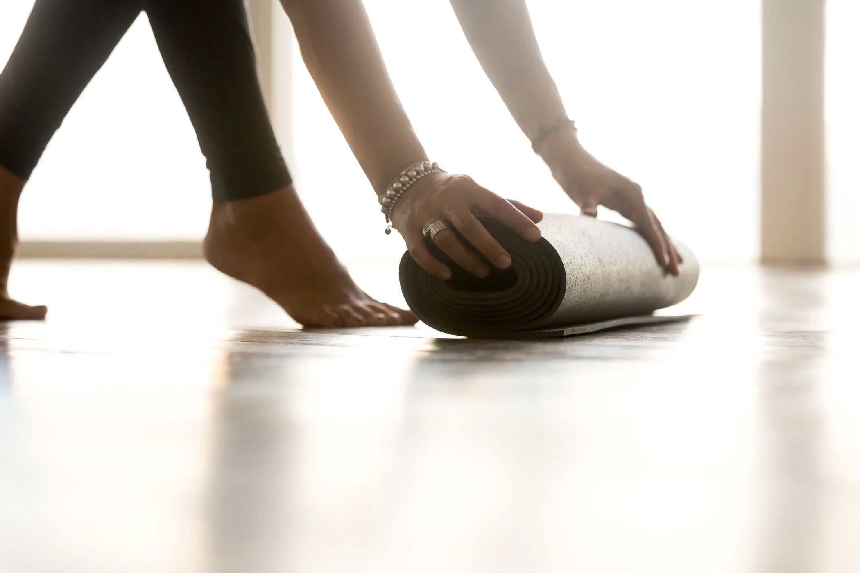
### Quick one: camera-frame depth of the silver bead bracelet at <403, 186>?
1.5 metres

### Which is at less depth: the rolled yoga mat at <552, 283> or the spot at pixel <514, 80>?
the rolled yoga mat at <552, 283>

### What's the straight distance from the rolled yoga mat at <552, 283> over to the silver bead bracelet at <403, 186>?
0.2 metres

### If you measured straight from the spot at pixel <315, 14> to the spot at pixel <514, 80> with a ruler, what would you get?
0.4 metres

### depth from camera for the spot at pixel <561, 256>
1.5 metres

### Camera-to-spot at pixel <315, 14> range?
1.7 metres

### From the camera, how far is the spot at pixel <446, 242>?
1.4 metres

